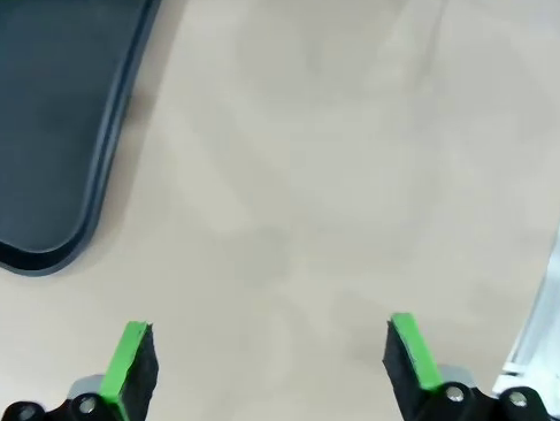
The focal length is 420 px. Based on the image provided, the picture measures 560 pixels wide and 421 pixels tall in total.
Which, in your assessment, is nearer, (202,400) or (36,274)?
(36,274)

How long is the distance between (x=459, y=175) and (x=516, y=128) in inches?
2.25

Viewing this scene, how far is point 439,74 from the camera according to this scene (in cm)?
24.7

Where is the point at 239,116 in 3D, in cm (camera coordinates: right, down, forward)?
(-2.4, -5.7, 24.9)

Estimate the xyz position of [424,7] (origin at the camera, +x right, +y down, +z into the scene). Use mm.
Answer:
(96, -134, 242)

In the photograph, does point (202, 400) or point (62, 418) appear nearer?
point (62, 418)

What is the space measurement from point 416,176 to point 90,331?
0.244 metres

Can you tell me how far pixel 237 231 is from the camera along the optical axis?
256mm

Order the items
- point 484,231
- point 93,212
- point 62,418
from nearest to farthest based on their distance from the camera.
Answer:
1. point 62,418
2. point 93,212
3. point 484,231

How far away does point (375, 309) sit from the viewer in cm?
26.3

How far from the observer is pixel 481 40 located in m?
0.245

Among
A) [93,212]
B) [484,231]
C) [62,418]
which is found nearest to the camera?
[62,418]

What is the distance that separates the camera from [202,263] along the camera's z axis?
0.258 m

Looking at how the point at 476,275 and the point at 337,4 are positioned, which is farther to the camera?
the point at 476,275

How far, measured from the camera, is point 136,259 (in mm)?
257

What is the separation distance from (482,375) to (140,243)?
263 millimetres

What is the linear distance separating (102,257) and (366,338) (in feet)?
0.601

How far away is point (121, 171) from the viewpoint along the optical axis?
0.824 ft

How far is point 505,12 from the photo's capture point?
0.242 metres

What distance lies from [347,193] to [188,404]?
0.183 m

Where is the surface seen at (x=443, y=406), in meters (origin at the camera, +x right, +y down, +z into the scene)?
(0.039, 0.047, 0.087)

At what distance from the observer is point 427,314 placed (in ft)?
0.868

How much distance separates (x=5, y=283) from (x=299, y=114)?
243 millimetres
